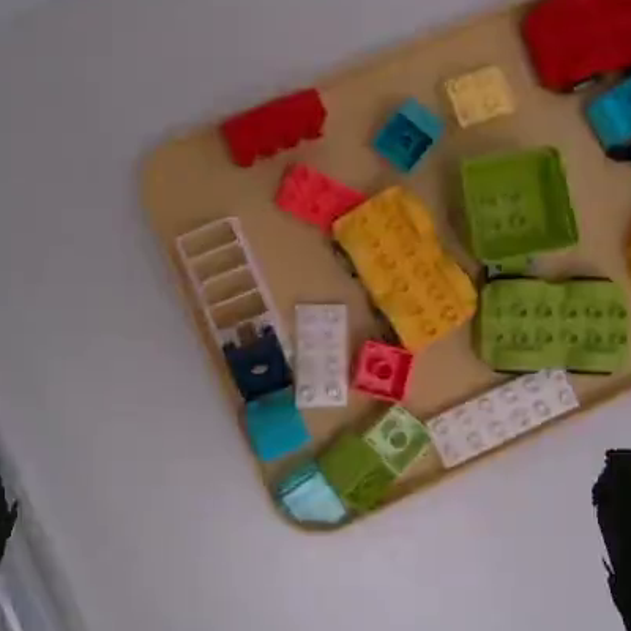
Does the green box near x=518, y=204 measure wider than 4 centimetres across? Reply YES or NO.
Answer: YES.
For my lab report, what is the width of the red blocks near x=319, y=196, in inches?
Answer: Best guess: 1.3 inches.
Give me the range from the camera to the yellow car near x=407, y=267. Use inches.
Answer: Around 15.0 inches.
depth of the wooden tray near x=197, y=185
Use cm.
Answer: Close to 40.2 centimetres.
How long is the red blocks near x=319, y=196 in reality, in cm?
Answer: Approximately 4.6 centimetres.
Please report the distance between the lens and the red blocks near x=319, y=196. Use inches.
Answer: Depth: 15.6 inches.
